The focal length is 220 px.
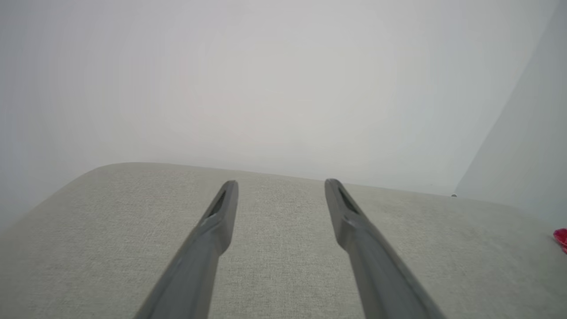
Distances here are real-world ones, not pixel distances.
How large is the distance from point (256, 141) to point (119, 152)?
0.368 metres

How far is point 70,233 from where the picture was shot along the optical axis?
0.262 metres

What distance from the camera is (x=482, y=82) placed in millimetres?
583

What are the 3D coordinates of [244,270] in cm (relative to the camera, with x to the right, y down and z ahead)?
(-4.2, 13.3, 24.3)

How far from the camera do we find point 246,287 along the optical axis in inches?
8.91

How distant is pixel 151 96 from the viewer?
0.528 m

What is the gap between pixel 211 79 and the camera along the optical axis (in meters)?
0.518

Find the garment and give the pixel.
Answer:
[561,237]

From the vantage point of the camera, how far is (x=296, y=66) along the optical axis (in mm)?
517

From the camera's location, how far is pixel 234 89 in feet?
1.747

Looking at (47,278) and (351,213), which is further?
(47,278)

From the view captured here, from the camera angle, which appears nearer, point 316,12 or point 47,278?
point 47,278

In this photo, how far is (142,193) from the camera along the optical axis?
35.0cm

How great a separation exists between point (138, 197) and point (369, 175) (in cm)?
59.9

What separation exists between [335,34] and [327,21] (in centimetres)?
3.4

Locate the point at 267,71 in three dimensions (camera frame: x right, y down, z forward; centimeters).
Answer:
(-3.4, -18.9, 51.7)

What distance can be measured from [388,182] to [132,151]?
0.758 meters

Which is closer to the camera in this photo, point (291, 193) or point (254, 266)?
point (254, 266)
